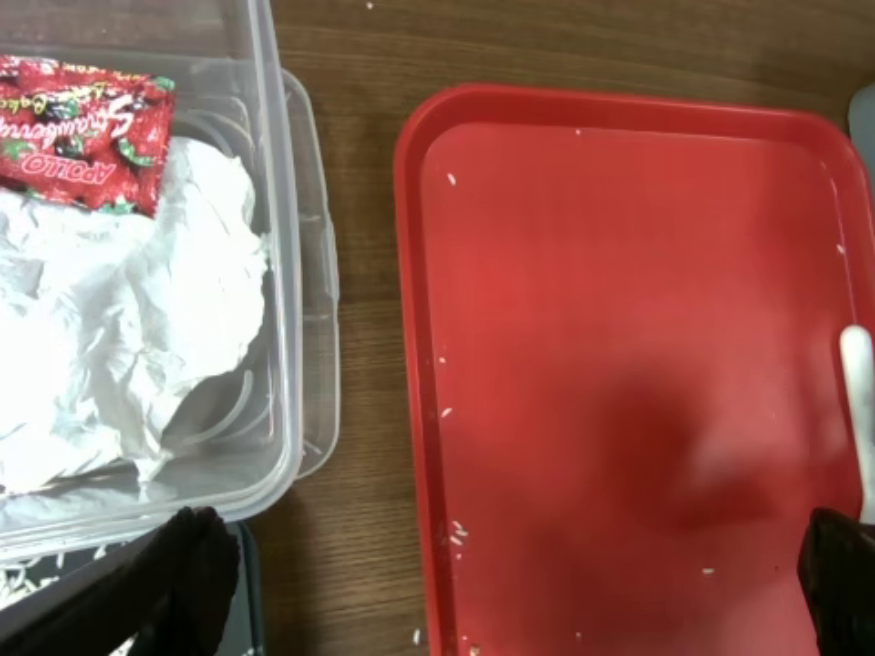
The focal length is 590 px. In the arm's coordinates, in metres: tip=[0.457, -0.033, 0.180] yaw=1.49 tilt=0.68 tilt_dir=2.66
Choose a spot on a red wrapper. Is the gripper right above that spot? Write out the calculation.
Red wrapper: pixel (50, 126)
Spot straight below the gripper: (391, 463)
Gap right in the picture: about -0.137 m
Gap up in the picture: about 0.128 m
Picture right, in the arm's axes = (cos(yaw), sin(yaw)) = (cos(1.49), sin(1.49)) = (0.081, 0.997)
Picture up, in the arm's axes = (-sin(yaw), cos(yaw)) = (-0.997, 0.081)
Move = gap right * picture right + gap up * picture up = -0.137 * (0.081, 0.997) + 0.128 * (-0.997, 0.081) = (-0.139, -0.126) m
Goal = tip + move = (0.457, -0.033) + (-0.139, -0.126) = (0.318, -0.159) m
Length of the move = sqrt((-0.139)^2 + (-0.126)^2) = 0.188 m
Lined up (within 0.02 m)? 0.188 >= 0.02, so no
